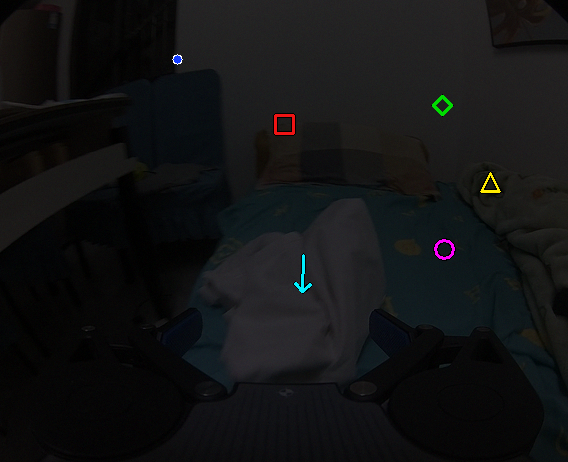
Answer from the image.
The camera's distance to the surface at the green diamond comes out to 112 cm.
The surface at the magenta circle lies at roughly 57 cm from the camera.
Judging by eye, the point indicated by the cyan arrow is 30 cm from the camera.
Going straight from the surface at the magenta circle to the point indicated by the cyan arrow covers 46 cm.
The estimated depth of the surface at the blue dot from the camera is 106 cm.
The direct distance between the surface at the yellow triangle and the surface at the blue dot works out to 156 cm.
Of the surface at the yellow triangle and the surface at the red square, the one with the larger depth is the surface at the red square.
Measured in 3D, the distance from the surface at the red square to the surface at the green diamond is 90 cm.
